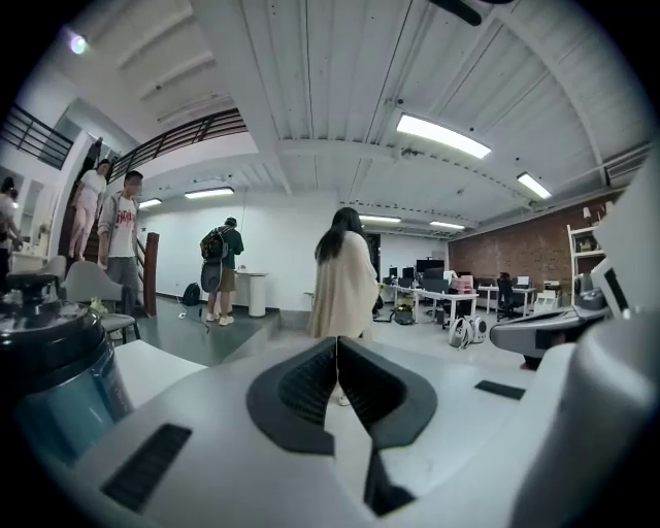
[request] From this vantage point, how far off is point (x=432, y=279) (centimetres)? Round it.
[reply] 261cm
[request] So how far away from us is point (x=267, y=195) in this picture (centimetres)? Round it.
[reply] 301cm
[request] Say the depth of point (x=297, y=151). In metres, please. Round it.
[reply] 1.79m
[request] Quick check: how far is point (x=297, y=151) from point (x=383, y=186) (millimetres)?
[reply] 1847mm
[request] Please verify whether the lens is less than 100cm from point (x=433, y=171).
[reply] Nope
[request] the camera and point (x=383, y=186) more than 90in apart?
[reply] Yep
